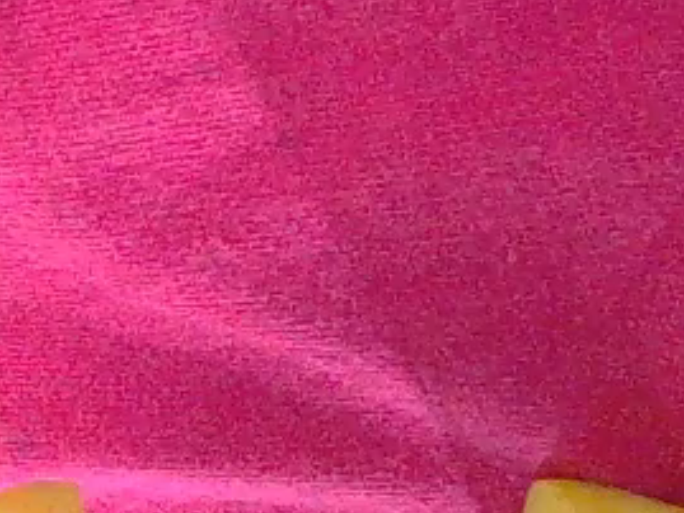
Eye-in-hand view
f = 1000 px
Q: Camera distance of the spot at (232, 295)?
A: about 94 mm
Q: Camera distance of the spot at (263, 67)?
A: about 84 mm
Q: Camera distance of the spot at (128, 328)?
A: about 101 mm
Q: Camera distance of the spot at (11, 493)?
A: about 87 mm
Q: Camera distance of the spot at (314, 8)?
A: about 80 mm
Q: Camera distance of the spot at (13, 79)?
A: about 91 mm
